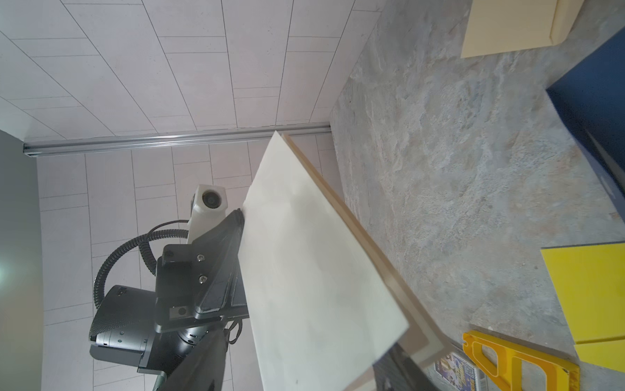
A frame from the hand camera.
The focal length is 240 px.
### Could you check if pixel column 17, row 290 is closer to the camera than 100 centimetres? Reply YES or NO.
YES.

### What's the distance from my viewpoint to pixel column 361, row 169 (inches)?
27.0 inches.

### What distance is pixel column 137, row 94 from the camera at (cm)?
58.0 centimetres.

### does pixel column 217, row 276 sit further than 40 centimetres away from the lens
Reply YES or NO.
NO.

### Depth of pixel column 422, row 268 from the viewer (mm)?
481 millimetres.

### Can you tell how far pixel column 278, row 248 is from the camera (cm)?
15.0 centimetres.

